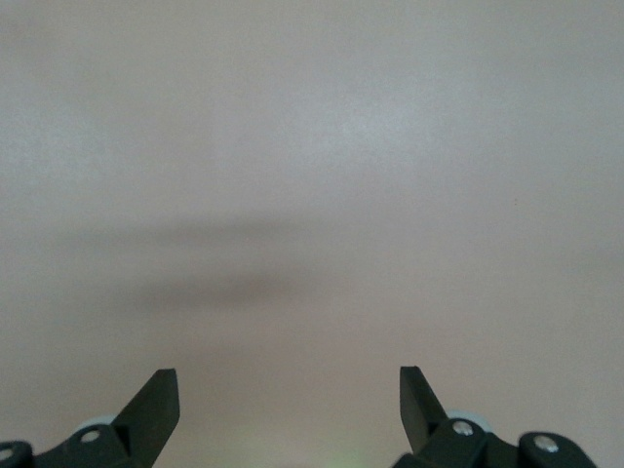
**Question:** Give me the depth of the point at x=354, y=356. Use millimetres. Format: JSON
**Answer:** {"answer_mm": 635}

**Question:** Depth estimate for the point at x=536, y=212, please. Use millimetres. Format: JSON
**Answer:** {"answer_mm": 605}

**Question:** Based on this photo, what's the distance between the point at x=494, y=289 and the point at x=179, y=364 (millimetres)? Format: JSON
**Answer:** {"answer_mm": 538}

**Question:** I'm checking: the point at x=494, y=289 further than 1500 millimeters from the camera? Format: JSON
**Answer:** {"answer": false}

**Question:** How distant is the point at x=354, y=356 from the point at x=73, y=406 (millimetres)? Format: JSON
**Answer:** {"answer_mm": 483}

